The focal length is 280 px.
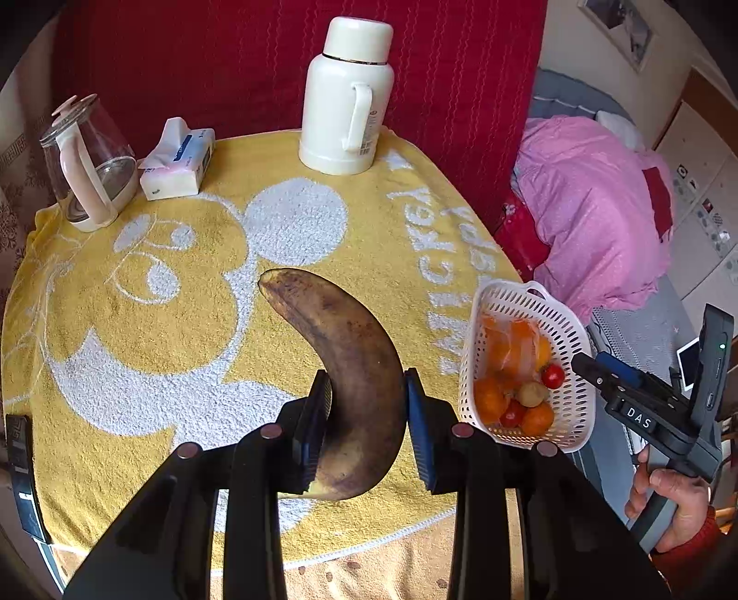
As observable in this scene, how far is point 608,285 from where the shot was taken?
2.595 feet

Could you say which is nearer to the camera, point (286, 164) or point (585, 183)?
point (286, 164)

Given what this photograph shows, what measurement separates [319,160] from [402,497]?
440mm

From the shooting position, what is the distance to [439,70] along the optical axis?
2.222 ft

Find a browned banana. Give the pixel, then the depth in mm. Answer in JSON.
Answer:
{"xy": [344, 369], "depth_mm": 109}

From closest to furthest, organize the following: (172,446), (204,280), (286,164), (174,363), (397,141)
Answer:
(172,446) → (174,363) → (204,280) → (286,164) → (397,141)

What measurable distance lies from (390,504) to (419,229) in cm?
32.8

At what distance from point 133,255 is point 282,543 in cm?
35.5

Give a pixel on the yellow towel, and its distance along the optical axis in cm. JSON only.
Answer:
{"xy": [185, 300], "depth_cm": 26.0}

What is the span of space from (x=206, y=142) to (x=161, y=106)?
49.7cm

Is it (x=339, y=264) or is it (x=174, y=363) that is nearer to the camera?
(x=174, y=363)

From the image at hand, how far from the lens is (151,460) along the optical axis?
0.574 ft

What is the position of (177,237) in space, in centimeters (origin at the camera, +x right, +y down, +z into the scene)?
(-23.4, -8.4, 28.9)

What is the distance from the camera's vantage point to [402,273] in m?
0.33

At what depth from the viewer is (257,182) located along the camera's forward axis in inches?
14.41

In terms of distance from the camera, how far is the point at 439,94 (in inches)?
29.09

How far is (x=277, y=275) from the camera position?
136mm

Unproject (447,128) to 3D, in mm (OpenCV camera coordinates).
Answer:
(284, -619, 833)

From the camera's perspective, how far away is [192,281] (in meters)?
0.27
